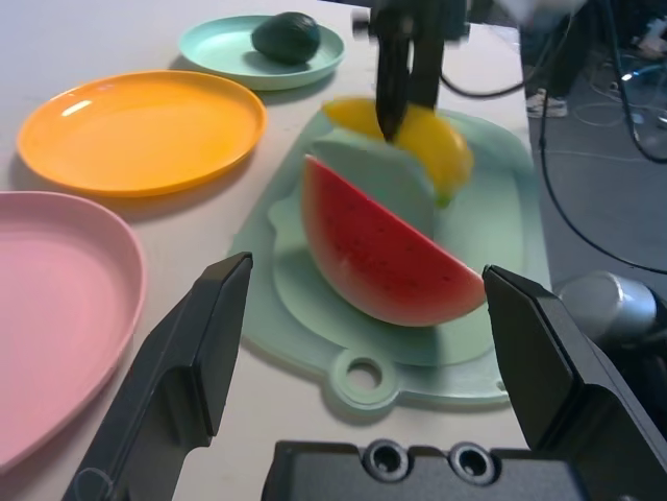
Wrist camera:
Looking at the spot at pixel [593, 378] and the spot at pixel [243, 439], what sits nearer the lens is the spot at pixel [593, 378].
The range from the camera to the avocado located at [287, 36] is 18.8 in.
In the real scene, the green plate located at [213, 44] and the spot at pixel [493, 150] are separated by 14.7 in, point to point.
